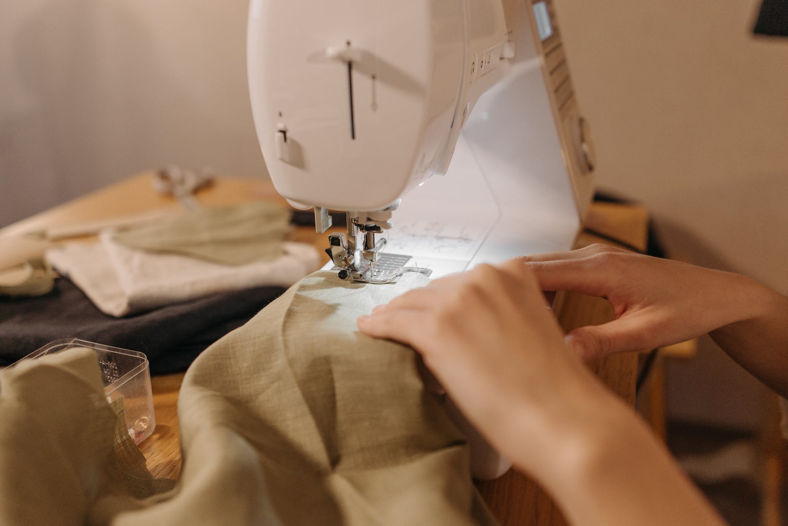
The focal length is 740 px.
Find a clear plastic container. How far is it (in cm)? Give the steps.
Location: (118, 381)
Opposite edges: (68, 338), (154, 417)
Apparent size = sqrt((154 - 68)**2 + (417 - 338)**2) = 117 px
Actual size ~ 7.6 cm
Depth = focal length * actual size / apparent size = 740 * 7.6 / 117 = 48.1 cm
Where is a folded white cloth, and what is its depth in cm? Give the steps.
Location: (169, 273)
Opposite edges: (62, 273), (317, 266)
Apparent size = sqrt((317 - 62)**2 + (273 - 266)**2) = 255 px
Actual size ~ 22.6 cm
Depth = focal length * actual size / apparent size = 740 * 22.6 / 255 = 65.6 cm
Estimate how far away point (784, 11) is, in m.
0.55
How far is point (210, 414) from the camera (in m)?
0.38
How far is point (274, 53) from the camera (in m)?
0.44
